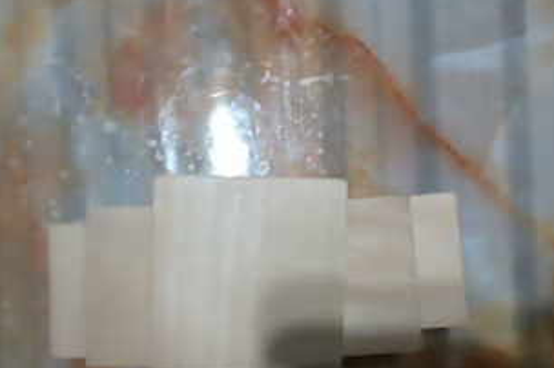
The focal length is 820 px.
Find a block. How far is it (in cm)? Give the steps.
Location: (248, 232)
Edge pixels: (151, 272), (342, 277)
Size in the image = sqrt((342 - 151)^2 + (277 - 272)^2) = 191 px
Actual size ≈ 5.8 cm
Distance from the camera = focal length * actual size / size in the image = 820 * 5.8 / 191 = 24.9 cm
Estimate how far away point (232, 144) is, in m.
0.420
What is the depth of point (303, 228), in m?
0.248
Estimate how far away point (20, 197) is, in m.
0.426
